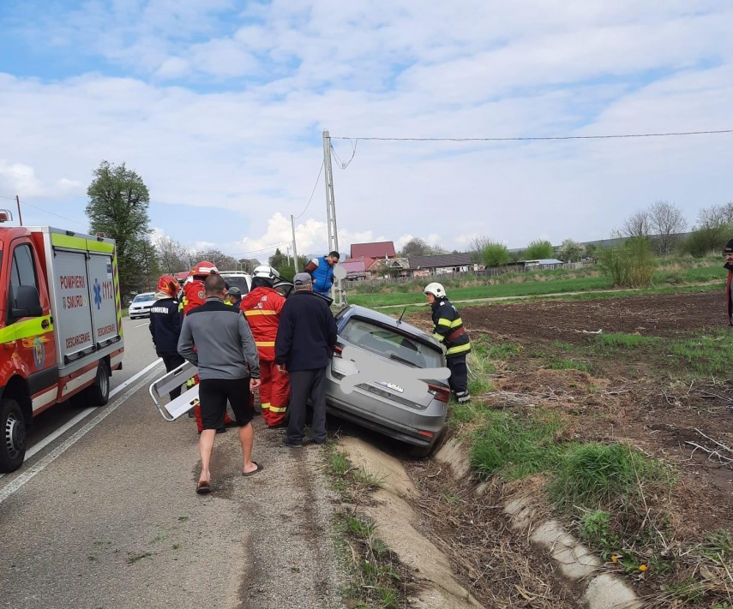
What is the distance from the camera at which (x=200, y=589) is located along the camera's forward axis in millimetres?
3820

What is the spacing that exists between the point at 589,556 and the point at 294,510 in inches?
86.3

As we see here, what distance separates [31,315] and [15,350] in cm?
37

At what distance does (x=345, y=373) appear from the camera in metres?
7.20

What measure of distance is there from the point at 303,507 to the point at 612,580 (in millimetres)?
2268

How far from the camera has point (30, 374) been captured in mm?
6938

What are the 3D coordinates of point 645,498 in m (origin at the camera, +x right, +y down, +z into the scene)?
(2.07, 1.45, 4.98)

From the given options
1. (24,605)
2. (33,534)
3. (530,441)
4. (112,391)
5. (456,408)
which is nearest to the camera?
(24,605)

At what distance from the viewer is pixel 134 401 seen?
33.3 ft

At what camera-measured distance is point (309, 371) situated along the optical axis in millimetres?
6840

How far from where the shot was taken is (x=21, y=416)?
21.9 feet

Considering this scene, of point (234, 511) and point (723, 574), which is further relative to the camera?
point (234, 511)

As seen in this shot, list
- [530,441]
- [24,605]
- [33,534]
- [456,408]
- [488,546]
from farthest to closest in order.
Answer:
[456,408] → [530,441] → [488,546] → [33,534] → [24,605]

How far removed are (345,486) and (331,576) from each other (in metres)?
1.72

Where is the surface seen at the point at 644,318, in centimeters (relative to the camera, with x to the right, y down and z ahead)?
(896, 44, 2159)

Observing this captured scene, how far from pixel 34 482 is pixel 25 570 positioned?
210cm

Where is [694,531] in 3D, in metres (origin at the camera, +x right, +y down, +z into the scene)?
(2.23, 1.54, 4.54)

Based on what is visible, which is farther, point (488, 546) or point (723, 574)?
point (488, 546)

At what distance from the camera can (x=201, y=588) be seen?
3.84m

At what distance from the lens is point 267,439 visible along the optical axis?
7.33 m

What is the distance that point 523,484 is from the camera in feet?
20.6

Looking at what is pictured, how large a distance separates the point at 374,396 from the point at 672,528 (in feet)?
10.7
